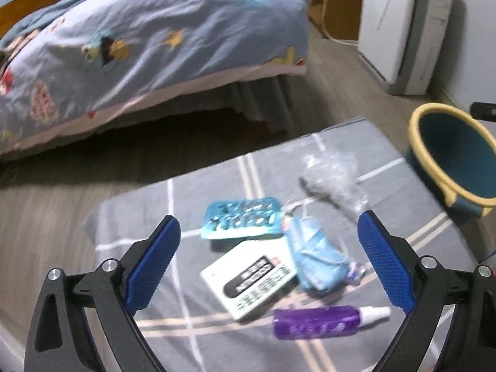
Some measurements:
1. If every pixel's x is replaced by image width minus x, does the blue face mask then sit to the left or right of the blue blister pack? Format: JSON
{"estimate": "left"}
2. From the camera's view, which side of the blue face mask should I push, left or right, to slide it toward the blue blister pack? Format: JSON
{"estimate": "right"}
